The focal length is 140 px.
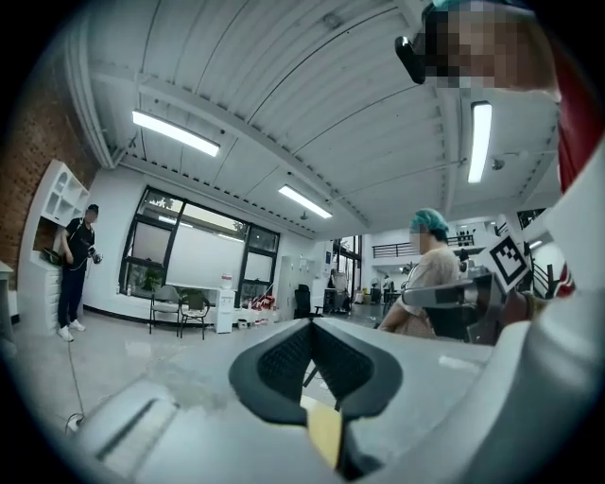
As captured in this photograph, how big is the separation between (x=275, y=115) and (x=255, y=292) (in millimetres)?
3602

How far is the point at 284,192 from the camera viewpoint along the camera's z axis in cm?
206.8

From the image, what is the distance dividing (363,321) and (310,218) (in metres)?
2.983

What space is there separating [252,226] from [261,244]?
53.1cm

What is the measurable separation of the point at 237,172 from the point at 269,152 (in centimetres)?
96.9

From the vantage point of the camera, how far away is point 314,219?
3769 mm

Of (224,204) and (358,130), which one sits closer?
(358,130)

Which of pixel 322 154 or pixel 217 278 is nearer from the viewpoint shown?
pixel 322 154

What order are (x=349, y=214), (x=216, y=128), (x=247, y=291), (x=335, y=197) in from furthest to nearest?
(x=247, y=291)
(x=349, y=214)
(x=335, y=197)
(x=216, y=128)

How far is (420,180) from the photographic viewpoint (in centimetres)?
180.9

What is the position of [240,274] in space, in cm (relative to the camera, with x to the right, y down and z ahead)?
(-160.5, 70.0, 323.8)

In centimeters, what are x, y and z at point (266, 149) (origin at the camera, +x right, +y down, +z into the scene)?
(-49.2, -116.1, 149.7)

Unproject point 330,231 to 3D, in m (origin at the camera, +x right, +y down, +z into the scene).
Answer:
(0.715, -0.446, 4.280)

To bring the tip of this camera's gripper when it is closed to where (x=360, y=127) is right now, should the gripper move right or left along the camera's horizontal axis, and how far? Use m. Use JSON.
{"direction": "right", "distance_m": 0.587}

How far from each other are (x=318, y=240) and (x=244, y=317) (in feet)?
10.119

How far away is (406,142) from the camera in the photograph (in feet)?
4.200

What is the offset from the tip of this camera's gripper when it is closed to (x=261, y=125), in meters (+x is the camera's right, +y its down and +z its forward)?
(-0.542, -1.473, 1.230)

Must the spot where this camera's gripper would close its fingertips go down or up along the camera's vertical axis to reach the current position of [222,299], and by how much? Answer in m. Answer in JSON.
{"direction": "down", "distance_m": 0.941}

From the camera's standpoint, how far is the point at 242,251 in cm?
336.0

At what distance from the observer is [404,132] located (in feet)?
3.866

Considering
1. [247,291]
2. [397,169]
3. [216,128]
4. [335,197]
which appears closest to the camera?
[216,128]

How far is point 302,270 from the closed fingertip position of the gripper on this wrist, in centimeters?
366.6

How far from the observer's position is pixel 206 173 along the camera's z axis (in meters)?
2.150

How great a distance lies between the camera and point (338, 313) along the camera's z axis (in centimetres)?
406.9

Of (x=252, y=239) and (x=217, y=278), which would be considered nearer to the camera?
(x=217, y=278)

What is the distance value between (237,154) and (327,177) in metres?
1.429

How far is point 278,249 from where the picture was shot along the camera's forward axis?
3.963 meters
